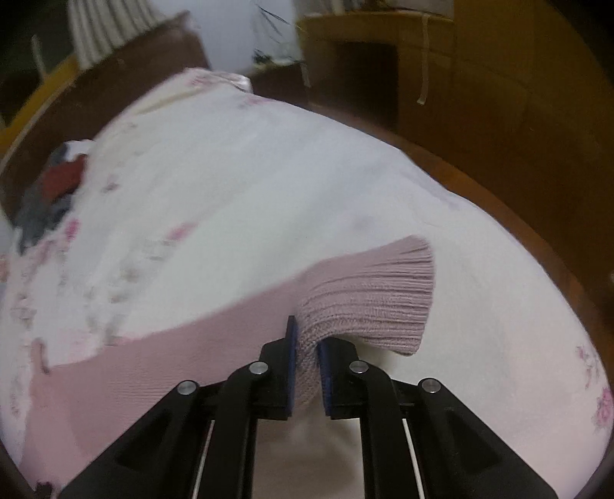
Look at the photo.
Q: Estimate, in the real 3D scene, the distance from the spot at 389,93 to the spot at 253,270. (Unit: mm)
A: Approximately 1448 millimetres.
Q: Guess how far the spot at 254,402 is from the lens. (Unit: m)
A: Somewhere near 0.064 metres.
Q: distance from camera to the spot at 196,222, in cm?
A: The camera is 26.6 centimetres from the spot at 196,222.
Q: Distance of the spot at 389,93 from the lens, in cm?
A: The camera is 108.1 centimetres from the spot at 389,93.
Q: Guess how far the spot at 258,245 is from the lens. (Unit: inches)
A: I'd estimate 8.9 inches.
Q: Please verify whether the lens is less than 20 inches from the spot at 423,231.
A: Yep
